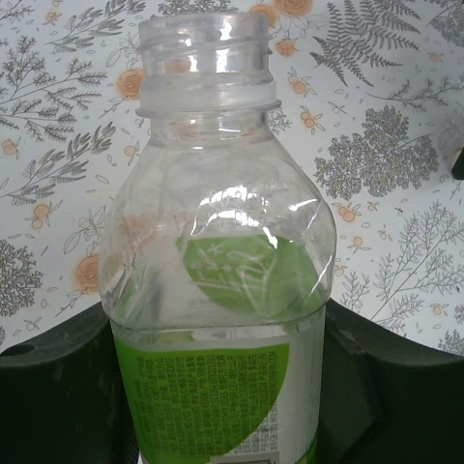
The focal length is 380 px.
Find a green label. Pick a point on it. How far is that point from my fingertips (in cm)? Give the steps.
Where the fingertips would meet: at (223, 280), depth ≈ 14.9 cm
Green label: at (197, 401), depth ≈ 8.2 cm
Forward = object depth - fingertip depth = 8.2 - 14.9 = -6.7 cm
Right of the fingertips ≈ -0.6 cm
Down from the fingertips ≈ 1.8 cm
Distance = √(forward² + right² + down²) = √((-6.7)² + (-0.6)² + 1.8²) = 7.0 cm
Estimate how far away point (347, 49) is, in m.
0.38
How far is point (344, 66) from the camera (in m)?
0.38
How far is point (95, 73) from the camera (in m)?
0.34
